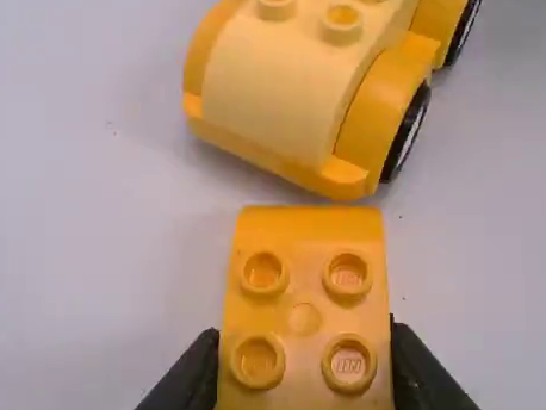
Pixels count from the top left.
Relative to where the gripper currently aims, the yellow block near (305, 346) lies zero centimetres left and one centimetre up.
